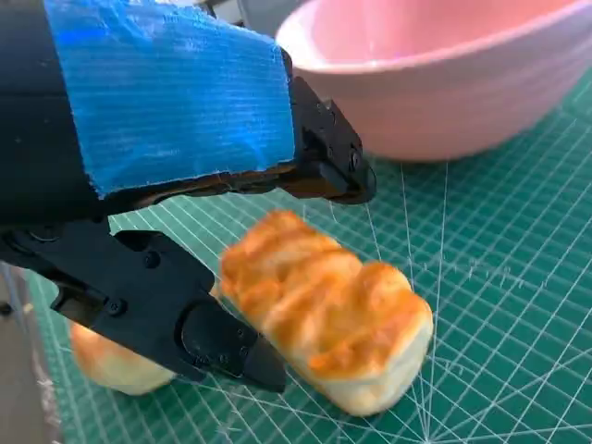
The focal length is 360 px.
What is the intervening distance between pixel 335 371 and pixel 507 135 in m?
0.151

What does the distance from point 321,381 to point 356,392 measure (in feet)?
0.043

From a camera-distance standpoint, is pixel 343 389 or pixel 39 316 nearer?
pixel 343 389

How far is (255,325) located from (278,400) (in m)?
0.039

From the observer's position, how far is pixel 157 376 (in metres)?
0.174

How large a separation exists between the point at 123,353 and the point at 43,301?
14.2cm

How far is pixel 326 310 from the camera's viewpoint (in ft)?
0.470

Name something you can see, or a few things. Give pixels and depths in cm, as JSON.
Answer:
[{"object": "bread", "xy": [324, 319], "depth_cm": 14.2}]

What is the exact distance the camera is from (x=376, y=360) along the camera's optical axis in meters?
0.126

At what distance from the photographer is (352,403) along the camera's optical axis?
13.5 cm

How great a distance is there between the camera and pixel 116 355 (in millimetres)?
166

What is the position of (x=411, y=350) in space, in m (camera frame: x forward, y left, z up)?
(0.133, -0.043, -0.046)

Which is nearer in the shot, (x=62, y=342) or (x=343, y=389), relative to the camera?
(x=343, y=389)

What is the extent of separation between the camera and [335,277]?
152 millimetres

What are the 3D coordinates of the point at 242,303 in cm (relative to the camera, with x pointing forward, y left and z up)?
(16.3, 2.3, -3.6)

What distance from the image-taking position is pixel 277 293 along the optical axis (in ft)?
0.510

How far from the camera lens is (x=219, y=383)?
179 millimetres
